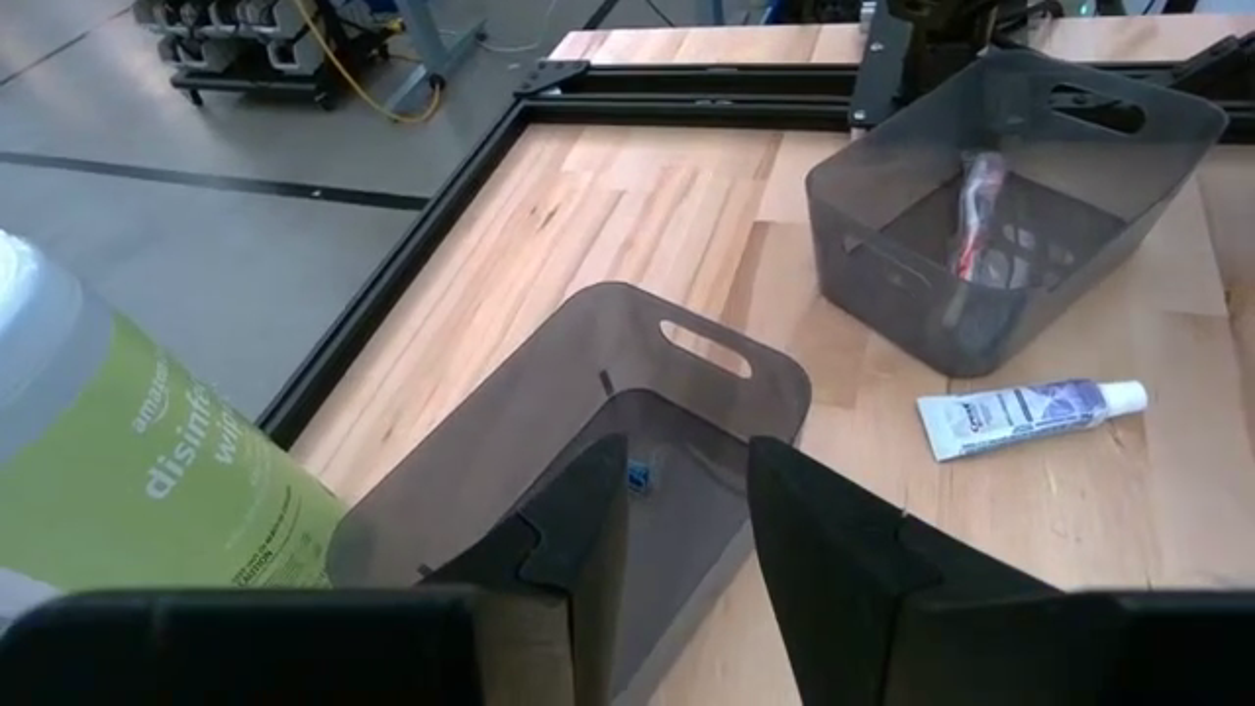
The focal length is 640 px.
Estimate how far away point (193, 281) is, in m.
2.106
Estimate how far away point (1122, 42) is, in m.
0.519
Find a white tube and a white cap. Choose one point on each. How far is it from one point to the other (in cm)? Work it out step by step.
White tube: at (977, 422), depth ≈ 32.6 cm
White cap: at (1126, 395), depth ≈ 31.0 cm
Offset in the image plane ≈ 6.8 cm
Depth offset = 32.6 − 31.0 = 1.6 cm
Straight-line distance = √(offset in the image plane² + depth offset²) = √(6.8² + 1.6²) = 7.0 cm
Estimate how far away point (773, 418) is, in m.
0.320
